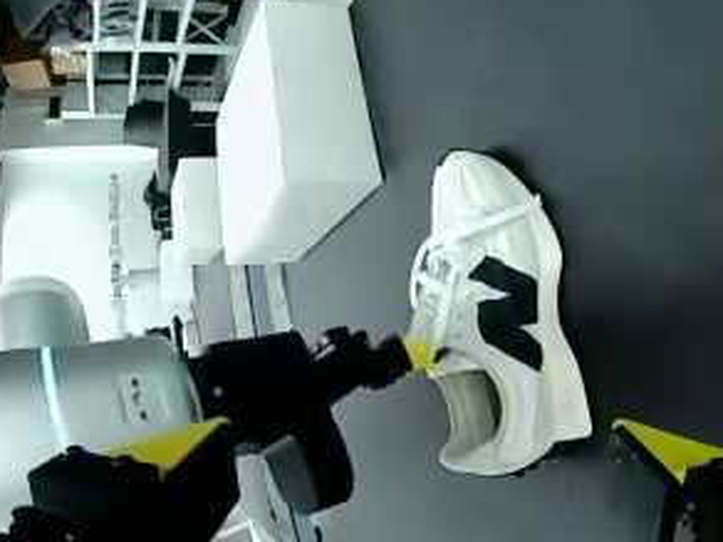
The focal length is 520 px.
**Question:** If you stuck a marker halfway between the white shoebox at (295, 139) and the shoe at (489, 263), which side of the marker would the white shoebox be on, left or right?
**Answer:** left

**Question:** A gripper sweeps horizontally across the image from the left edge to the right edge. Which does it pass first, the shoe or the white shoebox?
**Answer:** the white shoebox

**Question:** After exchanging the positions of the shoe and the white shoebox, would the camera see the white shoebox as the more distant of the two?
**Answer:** no

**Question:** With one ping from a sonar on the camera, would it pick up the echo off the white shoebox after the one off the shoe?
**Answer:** yes

